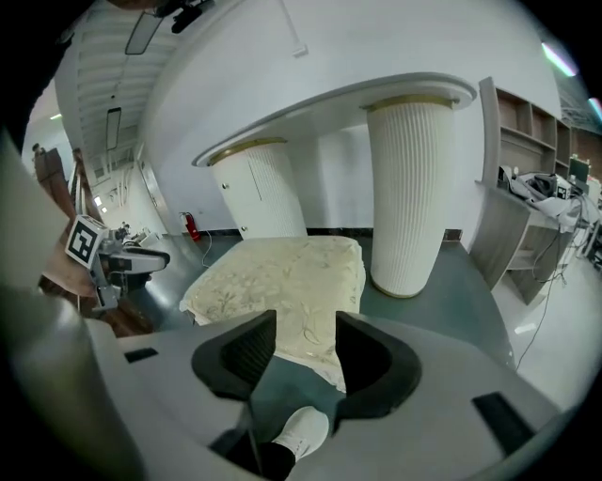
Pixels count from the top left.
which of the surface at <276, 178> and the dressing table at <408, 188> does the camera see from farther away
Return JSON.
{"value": "surface at <276, 178>"}
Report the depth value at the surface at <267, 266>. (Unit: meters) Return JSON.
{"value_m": 0.249}
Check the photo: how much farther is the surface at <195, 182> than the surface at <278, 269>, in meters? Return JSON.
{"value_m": 1.128}
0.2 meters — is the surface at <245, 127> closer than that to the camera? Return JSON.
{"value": false}
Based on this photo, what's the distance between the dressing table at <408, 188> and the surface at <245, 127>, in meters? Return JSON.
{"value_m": 0.511}
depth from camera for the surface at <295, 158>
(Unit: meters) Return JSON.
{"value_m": 0.836}
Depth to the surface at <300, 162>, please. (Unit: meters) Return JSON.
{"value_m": 0.840}
